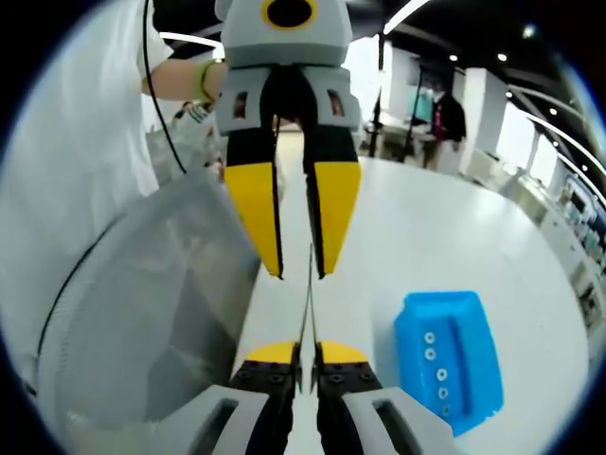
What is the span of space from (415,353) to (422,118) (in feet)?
6.11

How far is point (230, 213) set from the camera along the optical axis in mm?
254

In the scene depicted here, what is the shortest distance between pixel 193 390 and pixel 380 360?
0.22 meters

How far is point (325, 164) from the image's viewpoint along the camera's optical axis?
0.08 meters

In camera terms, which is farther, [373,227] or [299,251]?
[373,227]

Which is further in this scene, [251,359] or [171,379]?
[171,379]

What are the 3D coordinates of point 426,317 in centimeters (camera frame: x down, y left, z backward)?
(10.0, -16.3, -22.1)

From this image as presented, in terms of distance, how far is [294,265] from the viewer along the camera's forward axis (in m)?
0.29

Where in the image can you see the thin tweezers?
[309,302]

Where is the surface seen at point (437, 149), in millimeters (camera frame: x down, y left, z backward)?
(-1028, -1457, -1674)

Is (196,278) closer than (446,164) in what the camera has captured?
Yes

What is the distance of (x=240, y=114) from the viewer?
8.7cm

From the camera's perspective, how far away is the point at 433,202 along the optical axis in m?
0.47

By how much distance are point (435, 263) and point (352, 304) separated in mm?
185

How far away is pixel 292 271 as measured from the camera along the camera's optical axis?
285 mm

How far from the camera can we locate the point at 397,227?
370mm

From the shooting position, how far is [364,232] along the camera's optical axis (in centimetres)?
35.5

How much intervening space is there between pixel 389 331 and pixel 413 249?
0.17 metres
